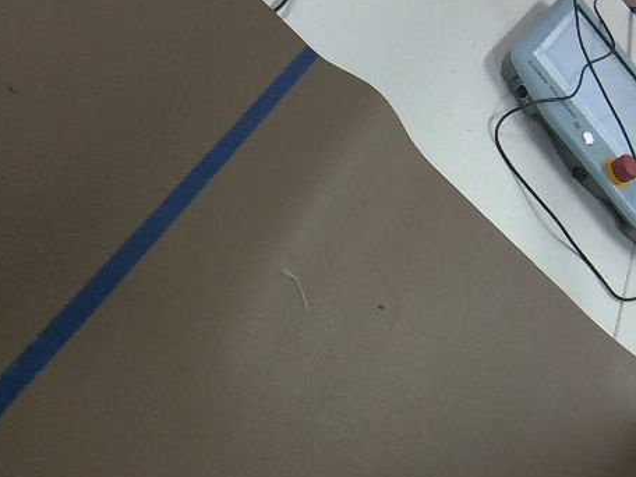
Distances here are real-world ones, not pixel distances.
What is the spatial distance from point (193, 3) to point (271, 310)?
7.06 inches

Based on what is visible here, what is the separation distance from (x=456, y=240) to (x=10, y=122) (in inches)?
10.20

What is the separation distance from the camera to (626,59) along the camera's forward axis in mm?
811

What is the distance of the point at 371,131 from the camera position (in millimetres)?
402

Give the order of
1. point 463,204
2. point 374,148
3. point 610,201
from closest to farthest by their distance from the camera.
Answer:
point 374,148 → point 463,204 → point 610,201

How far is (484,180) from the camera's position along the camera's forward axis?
625 millimetres

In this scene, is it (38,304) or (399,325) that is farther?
(399,325)

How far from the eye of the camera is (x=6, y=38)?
0.298 m

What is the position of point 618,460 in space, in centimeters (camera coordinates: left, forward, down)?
(-19.6, 41.4, 14.5)

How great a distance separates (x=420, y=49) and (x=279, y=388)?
447 mm

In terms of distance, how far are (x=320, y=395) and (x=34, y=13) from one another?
22.7cm

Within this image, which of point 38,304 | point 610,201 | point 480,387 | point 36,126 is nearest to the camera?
point 38,304

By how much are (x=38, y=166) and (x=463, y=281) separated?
24.8 centimetres

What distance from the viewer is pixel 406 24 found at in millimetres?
651

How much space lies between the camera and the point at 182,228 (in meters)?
0.309

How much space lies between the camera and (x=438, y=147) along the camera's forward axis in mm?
606

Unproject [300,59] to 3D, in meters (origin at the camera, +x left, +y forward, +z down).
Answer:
(0.010, 0.396, -0.108)

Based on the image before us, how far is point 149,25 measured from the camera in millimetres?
345

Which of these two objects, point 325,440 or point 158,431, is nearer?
point 158,431

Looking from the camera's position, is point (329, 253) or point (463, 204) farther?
point (463, 204)

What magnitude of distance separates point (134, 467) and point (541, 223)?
506 mm

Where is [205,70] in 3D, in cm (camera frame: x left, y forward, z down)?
(6.0, 35.4, -9.0)

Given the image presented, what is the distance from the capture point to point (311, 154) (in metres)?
0.370
